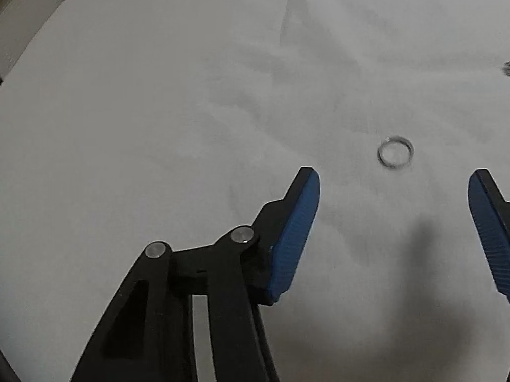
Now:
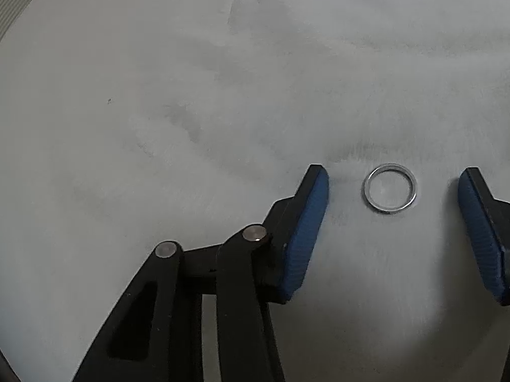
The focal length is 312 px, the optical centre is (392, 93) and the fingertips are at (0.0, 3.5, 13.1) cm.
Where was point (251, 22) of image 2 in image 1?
[297, 40]
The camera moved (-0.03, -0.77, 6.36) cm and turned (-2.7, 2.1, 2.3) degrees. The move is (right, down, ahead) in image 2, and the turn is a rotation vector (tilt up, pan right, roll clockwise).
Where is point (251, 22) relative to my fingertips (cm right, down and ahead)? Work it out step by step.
In image 1: (297, 40)
Lens distortion: too large to triangulate
Estimated depth: about 17.8 cm
Right of the camera: about -8.9 cm
Down from the camera: about -4.4 cm
Offset = (right, down, depth) - fingertips = (-8.9, -4.4, 17.8) - (0.0, 3.5, 13.1) = (-8.9, -7.9, 4.7) cm
Between the fingers? no
